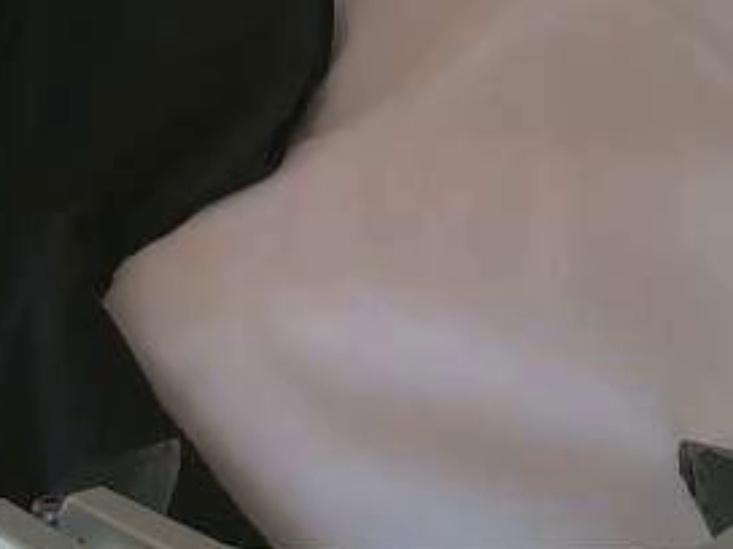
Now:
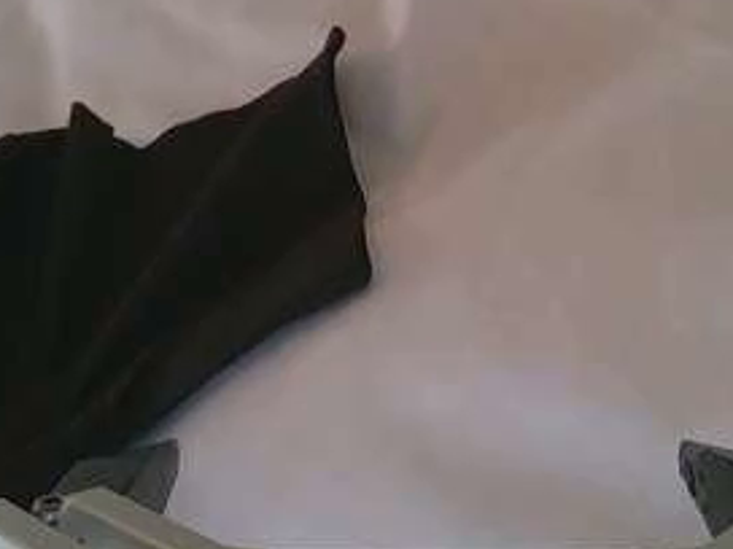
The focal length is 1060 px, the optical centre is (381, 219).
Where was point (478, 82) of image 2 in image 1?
[379, 16]
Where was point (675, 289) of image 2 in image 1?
[556, 209]
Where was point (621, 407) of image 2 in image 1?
[503, 324]
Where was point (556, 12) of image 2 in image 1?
out of view
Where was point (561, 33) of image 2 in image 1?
out of view
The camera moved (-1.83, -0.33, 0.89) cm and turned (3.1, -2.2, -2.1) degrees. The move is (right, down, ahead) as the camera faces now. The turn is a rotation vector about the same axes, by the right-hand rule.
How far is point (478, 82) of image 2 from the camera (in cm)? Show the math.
In image 1: (379, 16)
Lens distortion: small
With the camera's turn undone = (379, 16) rotated by (-3.1, 2.2, 2.1) degrees = (426, 76)
Shift in x = 426 - 478 = -52 px
Pixels from centre = 426 - 381 = 45 px
Depth = (focal length * move right - pixels from centre * move ahead) / shift = (1060 * (-1.83) - 45 * 0.89) / (-52) = (-1939.8 - 40.05) / (-52) = -1979.85 / (-52) = 38.1 cm
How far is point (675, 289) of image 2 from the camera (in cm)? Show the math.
In image 1: (556, 209)
Lens distortion: small
With the camera's turn undone = (556, 209) rotated by (-3.1, 2.2, 2.1) degrees = (598, 274)
Shift in x = 598 - 675 = -77 px
Pixels from centre = 598 - 381 = 217 px
Depth = (focal length * move right - pixels from centre * move ahead) / shift = (1060 * (-1.83) - 217 * 0.89) / (-77) = (-1939.8 - 193.13) / (-77) = -2132.93 / (-77) = 27.7 cm
